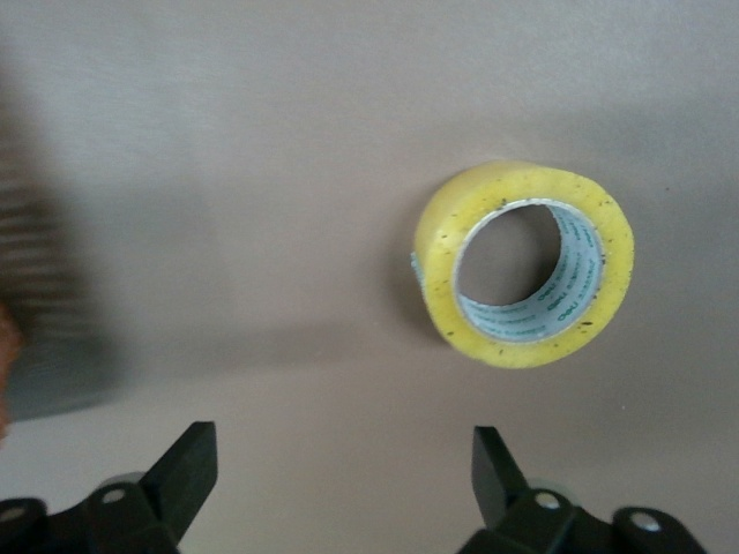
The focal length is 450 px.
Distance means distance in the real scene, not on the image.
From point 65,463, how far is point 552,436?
1.153ft

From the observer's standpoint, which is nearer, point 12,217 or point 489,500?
point 489,500

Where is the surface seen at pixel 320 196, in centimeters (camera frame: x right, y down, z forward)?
(-3.1, -5.0, 26.2)

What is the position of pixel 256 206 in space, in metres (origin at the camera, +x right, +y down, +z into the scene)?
(-0.068, -0.045, 0.262)

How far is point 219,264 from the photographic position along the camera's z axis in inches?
10.77

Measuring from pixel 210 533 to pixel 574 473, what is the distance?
28.4 centimetres

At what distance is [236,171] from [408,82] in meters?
0.11

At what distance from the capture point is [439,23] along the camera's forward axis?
0.765 ft

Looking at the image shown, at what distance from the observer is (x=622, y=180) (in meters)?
0.26

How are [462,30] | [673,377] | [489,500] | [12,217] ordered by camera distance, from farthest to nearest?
1. [673,377]
2. [12,217]
3. [462,30]
4. [489,500]

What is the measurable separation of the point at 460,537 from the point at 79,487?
291 mm

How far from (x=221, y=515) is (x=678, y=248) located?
0.37 m

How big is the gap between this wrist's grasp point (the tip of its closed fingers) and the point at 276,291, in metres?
0.14

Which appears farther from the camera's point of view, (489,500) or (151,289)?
(151,289)

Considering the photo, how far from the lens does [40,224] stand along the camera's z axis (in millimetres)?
259

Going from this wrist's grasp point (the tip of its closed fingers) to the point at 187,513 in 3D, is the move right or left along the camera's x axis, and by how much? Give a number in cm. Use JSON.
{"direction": "left", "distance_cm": 4.3}

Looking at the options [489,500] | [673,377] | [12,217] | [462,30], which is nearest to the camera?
[489,500]

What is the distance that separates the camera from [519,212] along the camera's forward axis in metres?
0.27

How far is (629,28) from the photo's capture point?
0.777ft

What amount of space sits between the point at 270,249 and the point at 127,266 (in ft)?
0.29

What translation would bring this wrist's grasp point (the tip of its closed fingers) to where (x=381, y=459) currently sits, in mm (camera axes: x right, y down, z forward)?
(17, 68, 162)

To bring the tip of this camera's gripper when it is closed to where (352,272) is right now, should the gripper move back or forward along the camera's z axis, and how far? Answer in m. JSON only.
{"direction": "forward", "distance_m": 0.114}

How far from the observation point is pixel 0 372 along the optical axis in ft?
0.82

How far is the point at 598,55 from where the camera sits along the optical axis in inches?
9.48

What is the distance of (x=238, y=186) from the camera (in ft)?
0.85

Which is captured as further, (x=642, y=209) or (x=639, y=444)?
(x=639, y=444)

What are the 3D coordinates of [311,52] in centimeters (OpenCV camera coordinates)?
(-3.3, -12.2, 23.6)
